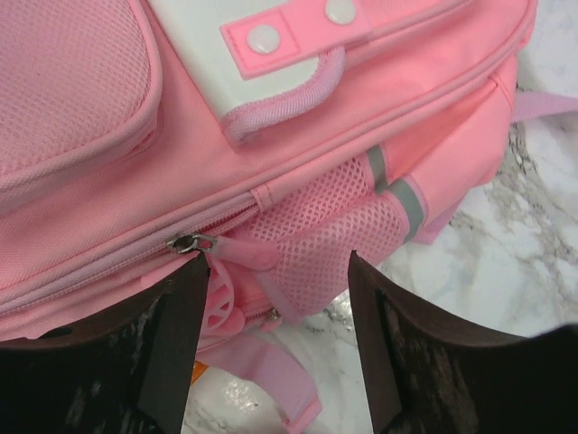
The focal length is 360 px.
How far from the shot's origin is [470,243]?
9.38 inches

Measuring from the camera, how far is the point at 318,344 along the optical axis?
0.745ft

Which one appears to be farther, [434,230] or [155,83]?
[434,230]

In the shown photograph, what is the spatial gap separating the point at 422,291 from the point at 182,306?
0.564ft

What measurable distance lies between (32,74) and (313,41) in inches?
3.91

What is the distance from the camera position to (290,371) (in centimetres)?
21.8

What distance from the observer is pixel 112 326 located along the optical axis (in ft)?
0.258

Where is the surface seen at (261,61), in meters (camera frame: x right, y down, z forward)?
(-0.011, -0.060, 0.134)

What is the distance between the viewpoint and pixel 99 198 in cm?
12.8

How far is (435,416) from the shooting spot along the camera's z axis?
0.066 m

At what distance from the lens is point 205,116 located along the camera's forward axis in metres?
0.138

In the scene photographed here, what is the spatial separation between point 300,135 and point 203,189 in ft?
0.150

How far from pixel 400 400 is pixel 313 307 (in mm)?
93

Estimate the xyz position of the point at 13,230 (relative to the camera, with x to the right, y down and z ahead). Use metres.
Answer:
(-0.096, 0.004, 0.121)

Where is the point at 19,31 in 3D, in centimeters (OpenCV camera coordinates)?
(-9.1, -6.3, 11.8)

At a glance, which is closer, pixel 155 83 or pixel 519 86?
pixel 155 83

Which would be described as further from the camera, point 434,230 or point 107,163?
point 434,230

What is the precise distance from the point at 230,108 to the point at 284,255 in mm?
66

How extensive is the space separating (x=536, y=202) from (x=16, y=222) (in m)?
0.293

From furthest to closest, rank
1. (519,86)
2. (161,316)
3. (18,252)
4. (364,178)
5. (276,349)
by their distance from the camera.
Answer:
(519,86)
(276,349)
(364,178)
(18,252)
(161,316)

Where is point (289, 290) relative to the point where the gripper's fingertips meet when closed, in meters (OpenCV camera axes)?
(0.005, 0.014, 0.016)

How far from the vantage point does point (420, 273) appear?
0.234 m

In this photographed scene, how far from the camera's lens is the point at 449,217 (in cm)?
22.8

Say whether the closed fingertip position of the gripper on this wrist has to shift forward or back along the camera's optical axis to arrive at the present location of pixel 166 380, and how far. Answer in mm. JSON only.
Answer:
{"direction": "back", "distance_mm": 48}

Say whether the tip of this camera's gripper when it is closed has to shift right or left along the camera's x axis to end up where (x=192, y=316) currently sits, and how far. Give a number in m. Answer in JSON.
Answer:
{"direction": "left", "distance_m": 0.029}

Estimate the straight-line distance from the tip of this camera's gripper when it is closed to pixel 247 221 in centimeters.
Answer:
2.4

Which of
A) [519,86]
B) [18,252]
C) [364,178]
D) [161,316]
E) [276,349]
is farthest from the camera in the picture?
[519,86]
